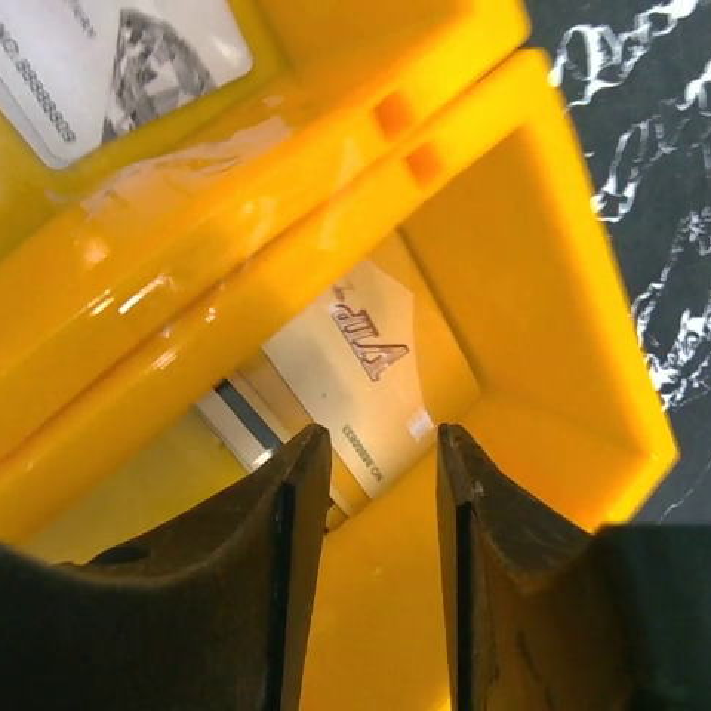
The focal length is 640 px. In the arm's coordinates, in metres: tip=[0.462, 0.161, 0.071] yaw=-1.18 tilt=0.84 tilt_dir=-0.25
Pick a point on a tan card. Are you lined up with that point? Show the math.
Tan card: pixel (354, 378)
Going straight down, the gripper lands at: (297, 394)
Error right in the picture ≈ 0.018 m
Error up in the picture ≈ 0.002 m
Picture right, in the arm's axes = (cos(yaw), sin(yaw)) = (cos(-1.18), sin(-1.18)) = (0.381, -0.925)
Picture up, in the arm's axes = (-sin(yaw), cos(yaw)) = (0.925, 0.381)
Move = error right × picture right + error up × picture up = 0.018 × (0.381, -0.925) + 0.002 × (0.925, 0.381) = (0.009, -0.016) m
New position = tip + move = (0.462, 0.161) + (0.009, -0.016) = (0.471, 0.145) m
Length of the move = √(0.009² + (-0.016)²) = 0.018 m
Lined up (within 0.02 m)? 0.018 < 0.02, so yes
